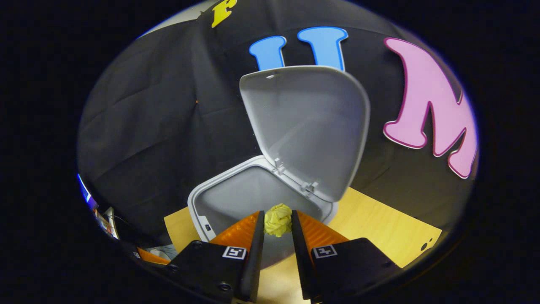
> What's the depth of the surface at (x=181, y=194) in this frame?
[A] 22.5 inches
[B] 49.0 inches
[A]
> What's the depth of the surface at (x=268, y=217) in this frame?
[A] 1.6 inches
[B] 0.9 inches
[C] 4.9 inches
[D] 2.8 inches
[C]
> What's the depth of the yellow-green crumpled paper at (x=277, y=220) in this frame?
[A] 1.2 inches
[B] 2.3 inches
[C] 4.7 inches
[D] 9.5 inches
[C]
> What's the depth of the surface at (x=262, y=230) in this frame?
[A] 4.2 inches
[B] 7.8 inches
[A]
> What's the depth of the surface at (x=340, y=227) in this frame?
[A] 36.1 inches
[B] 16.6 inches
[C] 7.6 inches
[B]
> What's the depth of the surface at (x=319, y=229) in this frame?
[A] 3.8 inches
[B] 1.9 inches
[A]
